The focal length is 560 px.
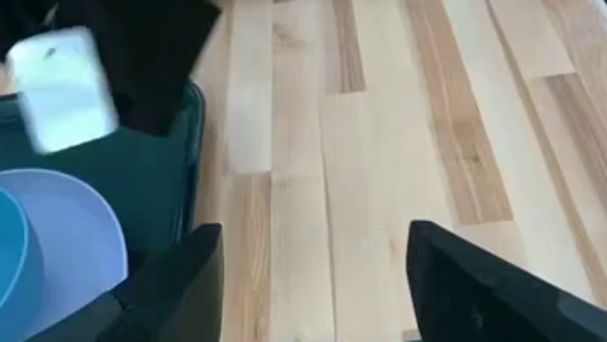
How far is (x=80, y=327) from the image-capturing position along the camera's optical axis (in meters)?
0.064

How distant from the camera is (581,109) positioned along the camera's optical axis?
45.7 centimetres

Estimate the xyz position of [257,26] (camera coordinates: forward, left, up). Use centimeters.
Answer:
(59.5, 5.0, 15.5)

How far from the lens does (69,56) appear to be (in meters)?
0.238

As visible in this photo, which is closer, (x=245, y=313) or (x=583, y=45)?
(x=245, y=313)

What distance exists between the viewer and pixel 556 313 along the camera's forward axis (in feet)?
0.235

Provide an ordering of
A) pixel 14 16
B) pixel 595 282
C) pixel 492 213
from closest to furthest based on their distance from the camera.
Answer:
pixel 14 16 → pixel 595 282 → pixel 492 213

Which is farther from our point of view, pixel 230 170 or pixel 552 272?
pixel 230 170

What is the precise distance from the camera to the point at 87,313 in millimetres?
68

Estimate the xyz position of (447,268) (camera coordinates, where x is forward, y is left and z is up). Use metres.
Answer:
(0.089, -0.022, -0.015)

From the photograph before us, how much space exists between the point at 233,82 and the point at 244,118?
5.3cm

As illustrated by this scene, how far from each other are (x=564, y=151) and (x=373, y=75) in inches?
6.89

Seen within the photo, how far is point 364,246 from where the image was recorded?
16.21 inches

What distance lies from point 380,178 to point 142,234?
196 mm

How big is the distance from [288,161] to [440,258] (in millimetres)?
383

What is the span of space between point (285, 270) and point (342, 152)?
0.115 meters

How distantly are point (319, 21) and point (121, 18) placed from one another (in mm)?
351

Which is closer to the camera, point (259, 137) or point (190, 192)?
point (190, 192)

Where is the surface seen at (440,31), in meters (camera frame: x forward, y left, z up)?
(0.543, -0.131, 0.134)

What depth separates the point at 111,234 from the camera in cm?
41.3

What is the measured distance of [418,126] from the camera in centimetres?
47.3

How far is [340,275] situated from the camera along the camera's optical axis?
0.400 meters

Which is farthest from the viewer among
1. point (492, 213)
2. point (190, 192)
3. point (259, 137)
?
point (259, 137)
